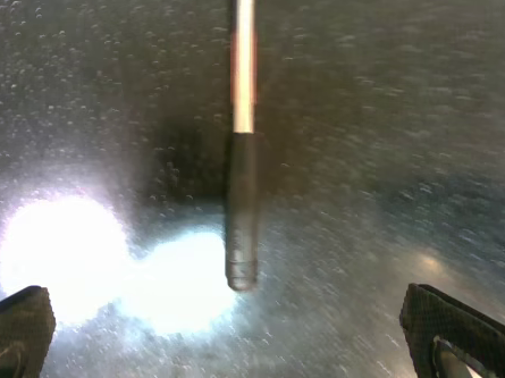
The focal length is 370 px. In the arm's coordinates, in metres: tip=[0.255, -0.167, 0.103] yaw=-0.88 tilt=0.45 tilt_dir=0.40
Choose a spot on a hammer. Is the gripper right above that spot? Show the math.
Hammer: pixel (240, 185)
Where the gripper would land: (204, 222)
Error right in the image ≈ 0.016 m
Error up in the image ≈ 0.021 m
Image right, in the arm's axes = (cos(yaw), sin(yaw)) = (cos(-0.88), sin(-0.88)) = (0.637, -0.771)
Image up, in the arm's axes = (-sin(yaw), cos(yaw)) = (0.771, 0.637)
Move = error right × image right + error up × image up = 0.016 × (0.637, -0.771) + 0.021 × (0.771, 0.637) = (0.026, 0.001) m
Goal = tip + move = (0.255, -0.167) + (0.026, 0.001) = (0.281, -0.166) m
Length of the move = √(0.026² + 0.001²) = 0.026 m
Lined up (within 0.02 m)? 0.026 ≥ 0.02, so no
